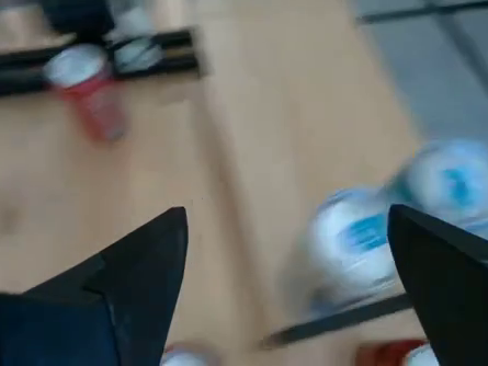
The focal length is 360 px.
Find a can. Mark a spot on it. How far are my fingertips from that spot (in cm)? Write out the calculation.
Where the fingertips would meet: pixel (286, 229), depth ~ 10.9 cm
Can: pixel (77, 70), depth ~ 40.6 cm
Forward = object depth - fingertip depth = 40.6 - 10.9 = 29.7 cm
Right of the fingertips ~ -21.2 cm
Down from the fingertips ~ -13.2 cm
Distance = sqrt(forward**2 + right**2 + down**2) = sqrt(29.7**2 + (-21.2)**2 + (-13.2)**2) = 38.8 cm
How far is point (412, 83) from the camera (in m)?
1.66
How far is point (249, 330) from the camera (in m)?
0.40
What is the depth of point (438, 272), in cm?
8.2
